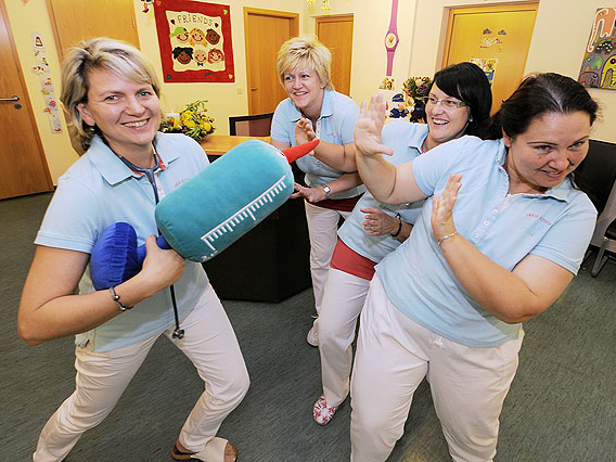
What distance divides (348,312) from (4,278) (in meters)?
2.79

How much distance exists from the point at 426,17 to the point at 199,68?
3.25 m

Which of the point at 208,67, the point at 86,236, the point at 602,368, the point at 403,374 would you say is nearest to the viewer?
the point at 86,236

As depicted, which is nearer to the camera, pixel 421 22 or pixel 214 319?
pixel 214 319

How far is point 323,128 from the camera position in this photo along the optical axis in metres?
1.81

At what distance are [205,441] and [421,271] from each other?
108 centimetres

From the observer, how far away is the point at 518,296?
2.93 feet

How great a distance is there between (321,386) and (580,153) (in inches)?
61.0

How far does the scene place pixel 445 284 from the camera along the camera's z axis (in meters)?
1.06

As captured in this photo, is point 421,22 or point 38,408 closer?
point 38,408

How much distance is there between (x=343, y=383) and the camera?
66.6 inches

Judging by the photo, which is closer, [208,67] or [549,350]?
[549,350]

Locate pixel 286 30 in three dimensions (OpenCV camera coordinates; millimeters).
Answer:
(-372, -3524, 6493)

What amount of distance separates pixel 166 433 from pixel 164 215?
4.27 ft

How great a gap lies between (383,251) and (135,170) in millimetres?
911

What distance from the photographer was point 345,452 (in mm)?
1581

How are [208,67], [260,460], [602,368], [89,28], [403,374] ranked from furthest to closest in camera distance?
[208,67] > [89,28] > [602,368] > [260,460] > [403,374]

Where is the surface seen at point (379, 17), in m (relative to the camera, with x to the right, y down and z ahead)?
(1.04, -3.11, 5.37)

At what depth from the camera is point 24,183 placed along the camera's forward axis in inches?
175

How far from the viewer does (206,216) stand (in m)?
0.81

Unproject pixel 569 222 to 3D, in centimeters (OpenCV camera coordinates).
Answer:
(67, -2, 95)

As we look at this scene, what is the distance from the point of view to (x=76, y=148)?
3.58ft

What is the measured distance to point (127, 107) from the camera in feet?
3.21
